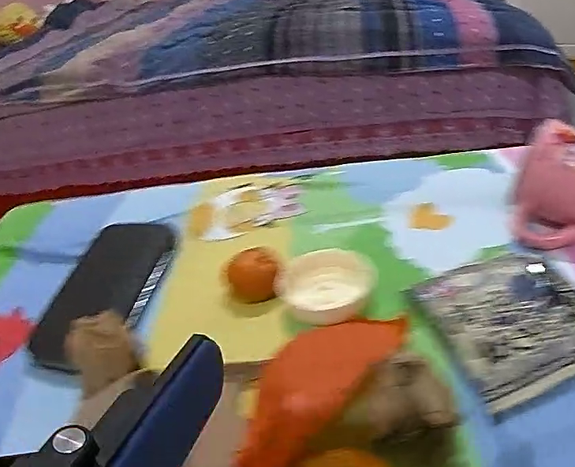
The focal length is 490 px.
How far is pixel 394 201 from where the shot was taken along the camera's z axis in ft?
1.33

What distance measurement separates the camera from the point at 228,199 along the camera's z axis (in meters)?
0.45

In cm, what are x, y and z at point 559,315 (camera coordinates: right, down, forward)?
(15.6, 5.1, 25.1)

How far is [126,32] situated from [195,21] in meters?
0.30

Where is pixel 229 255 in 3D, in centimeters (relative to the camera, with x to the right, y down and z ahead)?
(-4.6, 1.7, 38.7)

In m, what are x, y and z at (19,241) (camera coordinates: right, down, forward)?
(-0.288, 0.013, 0.460)

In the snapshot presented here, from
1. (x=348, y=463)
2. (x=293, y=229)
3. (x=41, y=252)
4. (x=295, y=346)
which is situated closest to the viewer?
(x=348, y=463)

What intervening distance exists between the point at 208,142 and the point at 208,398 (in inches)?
42.78

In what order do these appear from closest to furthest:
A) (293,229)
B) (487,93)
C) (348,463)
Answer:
(348,463) < (293,229) < (487,93)

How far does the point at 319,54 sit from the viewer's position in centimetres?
103.0

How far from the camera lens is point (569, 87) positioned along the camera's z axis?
945 millimetres

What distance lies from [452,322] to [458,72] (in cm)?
86.4

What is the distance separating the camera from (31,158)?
4.044 feet

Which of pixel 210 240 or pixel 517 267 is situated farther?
pixel 210 240

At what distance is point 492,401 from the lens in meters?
0.22

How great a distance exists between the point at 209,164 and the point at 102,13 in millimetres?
1898

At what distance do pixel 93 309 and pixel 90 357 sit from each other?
0.263 ft

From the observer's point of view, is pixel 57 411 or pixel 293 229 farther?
pixel 293 229

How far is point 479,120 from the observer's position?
40.45 inches

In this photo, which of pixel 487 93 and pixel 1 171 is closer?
pixel 487 93

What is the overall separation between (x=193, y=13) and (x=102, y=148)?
724 mm

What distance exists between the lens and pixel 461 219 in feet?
1.23

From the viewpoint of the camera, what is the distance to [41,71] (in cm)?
123.3
